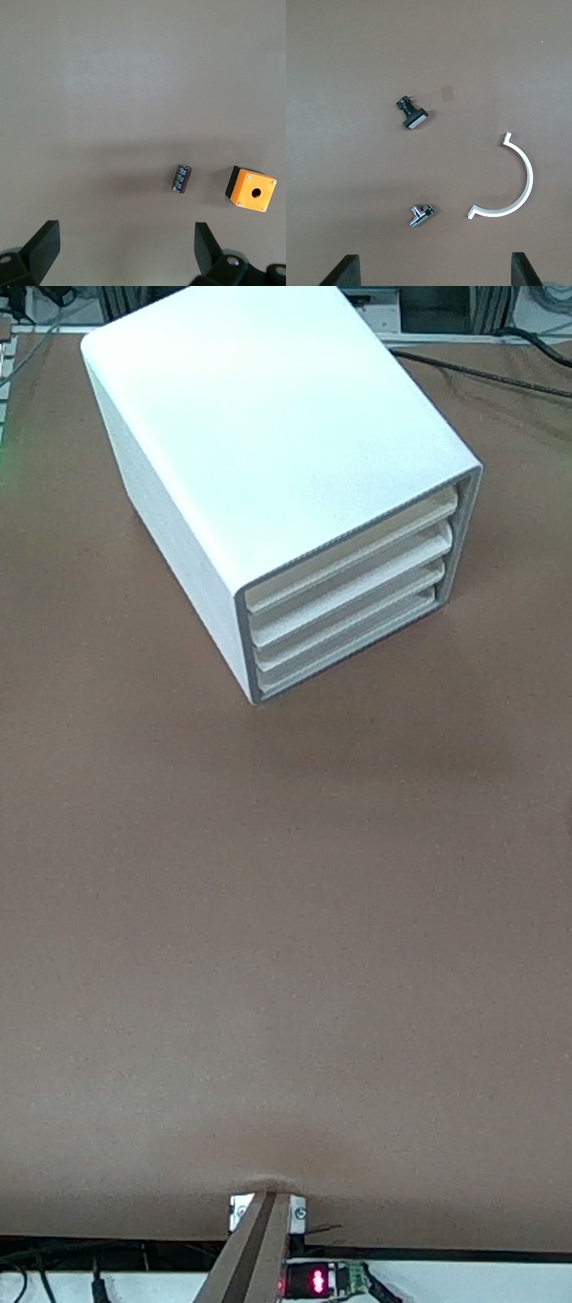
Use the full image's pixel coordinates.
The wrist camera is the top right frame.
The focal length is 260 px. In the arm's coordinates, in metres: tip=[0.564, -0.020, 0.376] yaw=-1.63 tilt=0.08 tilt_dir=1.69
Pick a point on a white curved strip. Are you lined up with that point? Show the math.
White curved strip: at (529, 179)
Where the gripper would land: (461, 173)
Error right in the picture ≈ 0.138 m
Error up in the picture ≈ -0.011 m
Picture right, in the arm's axes = (cos(yaw), sin(yaw)) = (cos(-1.63), sin(-1.63)) = (-0.059, -0.998)
Picture up, in the arm's axes = (-sin(yaw), cos(yaw)) = (0.998, -0.059)
Move = error right * picture right + error up * picture up = 0.138 * (-0.059, -0.998) + (-0.011) * (0.998, -0.059) = (-0.019, -0.137) m
Goal = tip + move = (0.564, -0.020) + (-0.019, -0.137) = (0.545, -0.157) m
Distance to move = sqrt((-0.019)^2 + (-0.137)^2) = 0.138 m
Lined up (within 0.02 m)? 0.138 >= 0.02, so no
